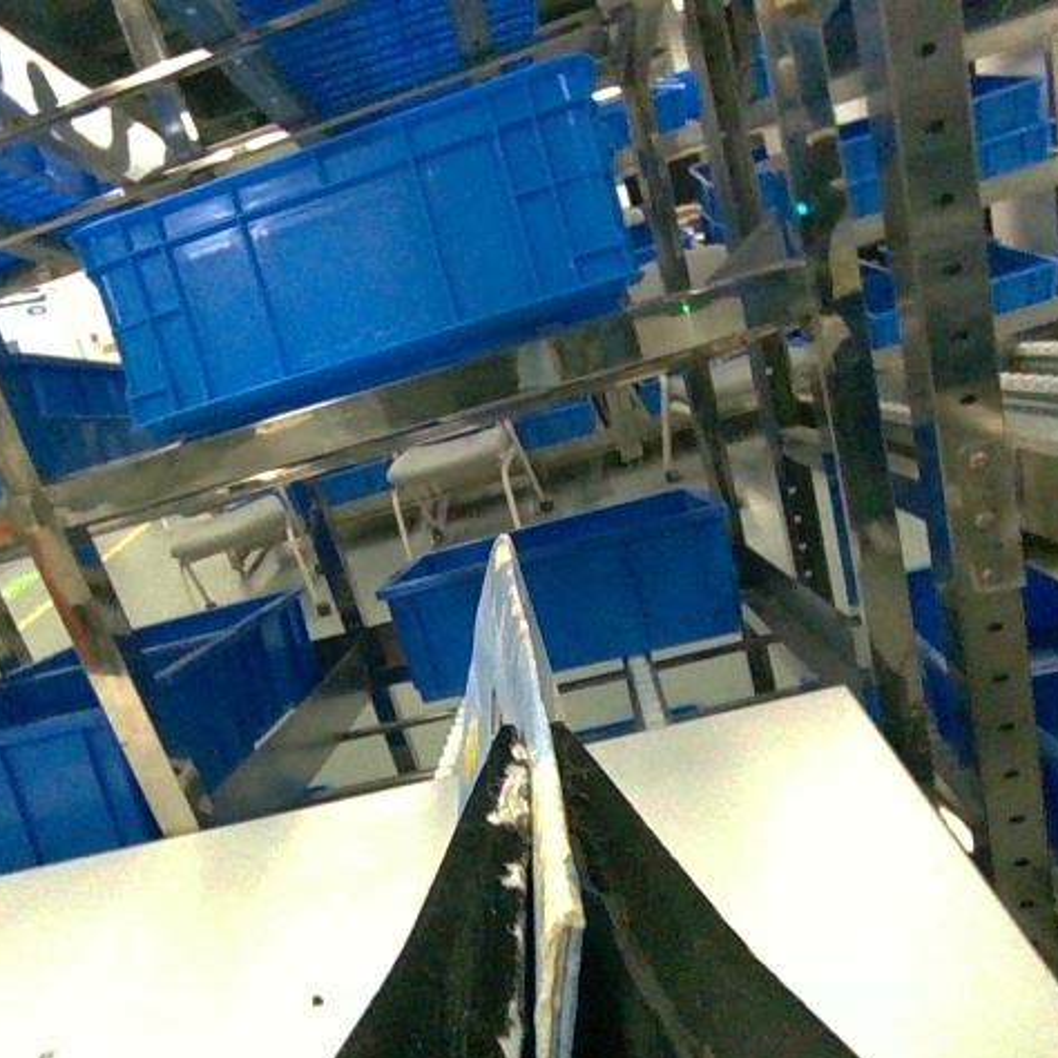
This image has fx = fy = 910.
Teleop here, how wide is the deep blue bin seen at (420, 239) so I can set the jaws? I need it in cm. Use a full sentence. Width-wise, the deep blue bin seen at (420, 239) comes in at 17.7 cm.
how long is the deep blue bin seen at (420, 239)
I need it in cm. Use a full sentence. Lengthwise, the deep blue bin seen at (420, 239) comes in at around 38.9 cm.
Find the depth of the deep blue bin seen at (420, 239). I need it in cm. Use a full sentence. Judging by eye, the deep blue bin seen at (420, 239) is 65.5 cm from the camera.
